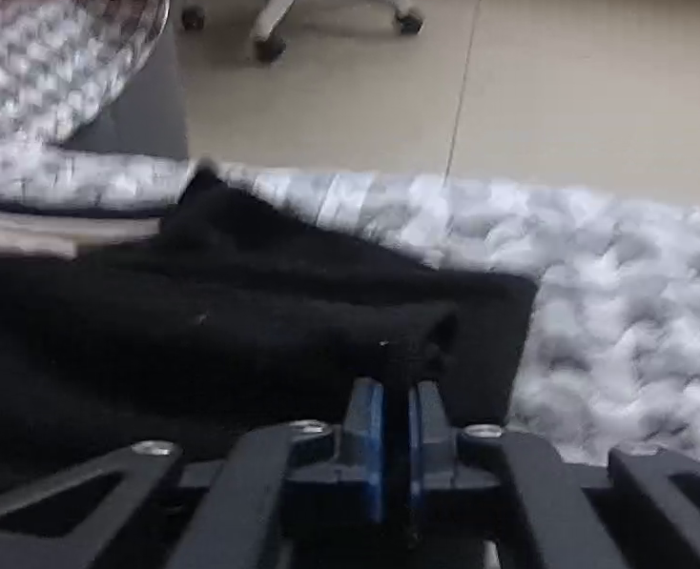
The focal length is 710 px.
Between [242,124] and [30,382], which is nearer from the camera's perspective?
[30,382]

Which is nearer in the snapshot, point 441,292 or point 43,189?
point 441,292

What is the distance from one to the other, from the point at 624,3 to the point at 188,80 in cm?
115.5

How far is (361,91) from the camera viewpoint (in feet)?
4.236

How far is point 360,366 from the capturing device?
16.6 centimetres

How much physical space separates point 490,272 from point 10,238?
18.9cm

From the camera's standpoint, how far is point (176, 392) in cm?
19.4

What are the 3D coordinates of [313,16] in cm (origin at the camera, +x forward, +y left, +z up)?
(159.3, 9.2, 62.9)

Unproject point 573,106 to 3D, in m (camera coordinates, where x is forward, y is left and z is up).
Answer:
(1.237, -0.412, 0.327)

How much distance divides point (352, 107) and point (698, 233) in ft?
3.376

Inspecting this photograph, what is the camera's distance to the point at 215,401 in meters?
0.190

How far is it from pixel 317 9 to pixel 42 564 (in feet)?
5.617

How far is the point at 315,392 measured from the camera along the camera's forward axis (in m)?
0.170

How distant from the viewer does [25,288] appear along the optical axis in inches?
8.85

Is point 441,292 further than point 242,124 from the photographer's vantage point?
No

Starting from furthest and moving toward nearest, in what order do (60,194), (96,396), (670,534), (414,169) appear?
(414,169) → (60,194) → (96,396) → (670,534)

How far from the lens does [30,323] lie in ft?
0.711

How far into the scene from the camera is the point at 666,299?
9.40 inches

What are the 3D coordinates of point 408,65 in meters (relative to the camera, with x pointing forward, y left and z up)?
(1.377, -0.116, 0.440)

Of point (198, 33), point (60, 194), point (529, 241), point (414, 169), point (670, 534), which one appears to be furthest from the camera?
point (198, 33)

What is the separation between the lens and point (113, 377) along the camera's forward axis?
201mm

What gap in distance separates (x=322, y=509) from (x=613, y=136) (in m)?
1.190
